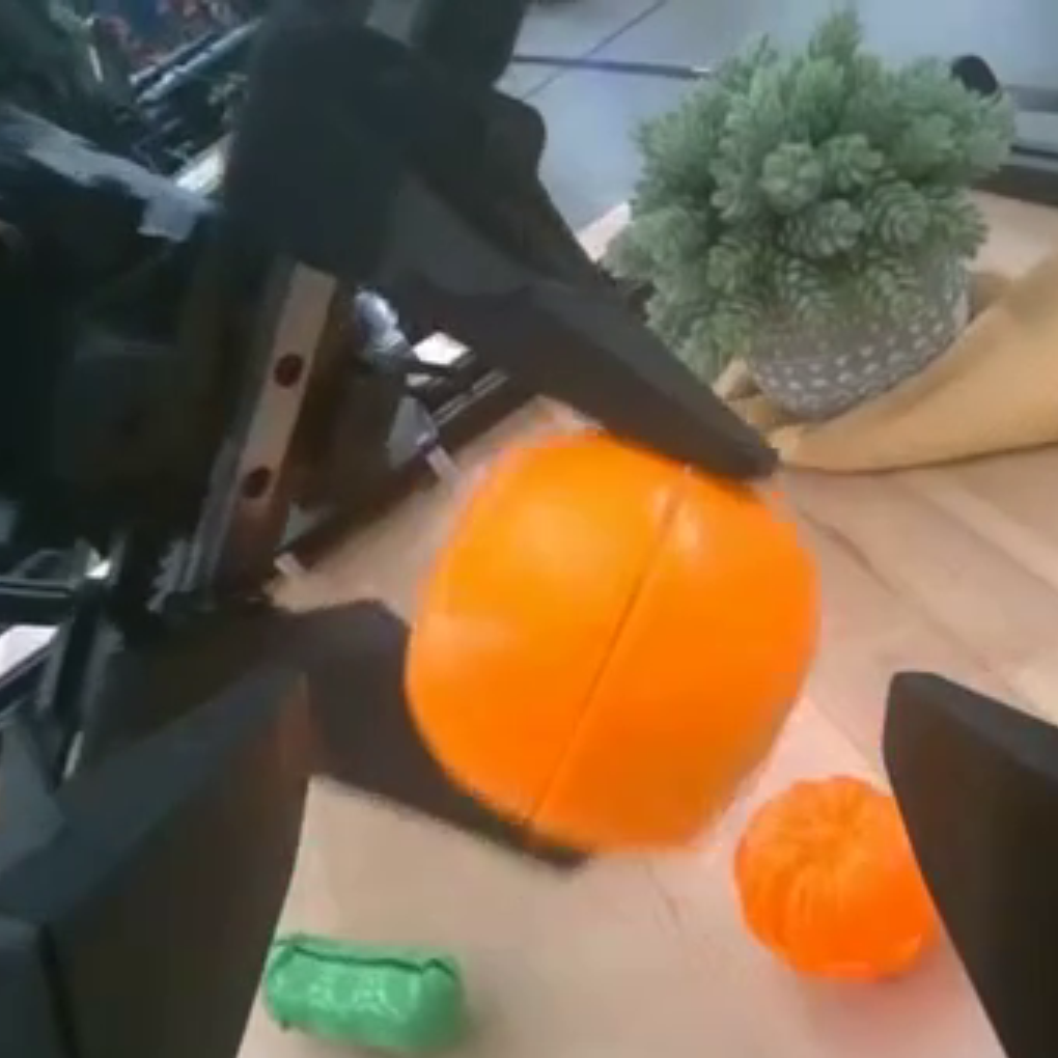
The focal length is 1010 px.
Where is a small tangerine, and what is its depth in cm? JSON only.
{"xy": [835, 879], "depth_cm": 24.8}
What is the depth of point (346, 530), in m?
0.598
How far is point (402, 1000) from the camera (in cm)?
29.7
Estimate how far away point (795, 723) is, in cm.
33.3
